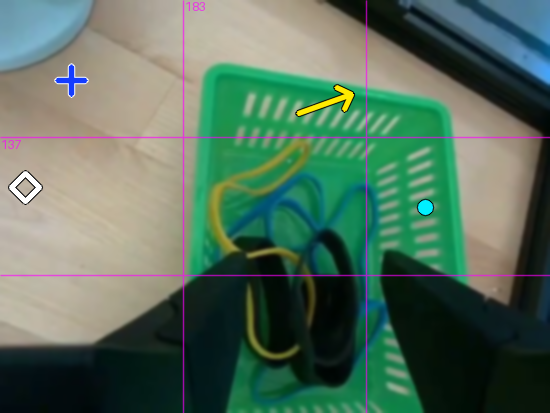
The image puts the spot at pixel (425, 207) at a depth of 17.6 cm.
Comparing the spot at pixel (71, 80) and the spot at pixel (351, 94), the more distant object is the spot at pixel (71, 80).
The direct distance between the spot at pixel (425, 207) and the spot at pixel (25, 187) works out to 18.7 cm.
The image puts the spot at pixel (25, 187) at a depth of 17.4 cm.
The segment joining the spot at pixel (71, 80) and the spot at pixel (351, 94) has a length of 13.9 cm.
